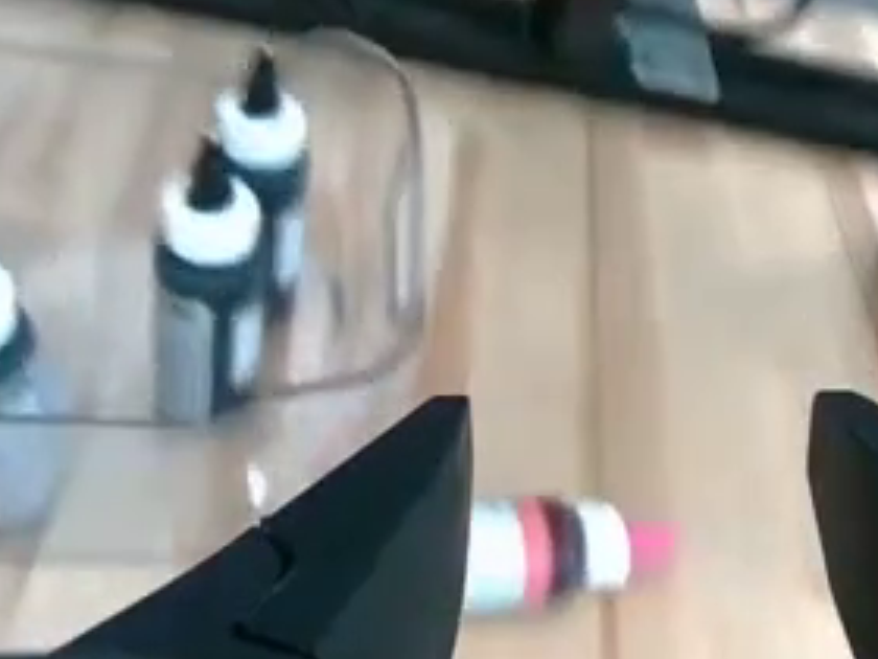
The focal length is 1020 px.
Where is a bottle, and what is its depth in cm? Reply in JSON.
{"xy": [208, 240], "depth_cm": 30.8}
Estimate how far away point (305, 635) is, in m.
0.060
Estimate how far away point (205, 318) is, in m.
0.323
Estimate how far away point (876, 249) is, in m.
0.546
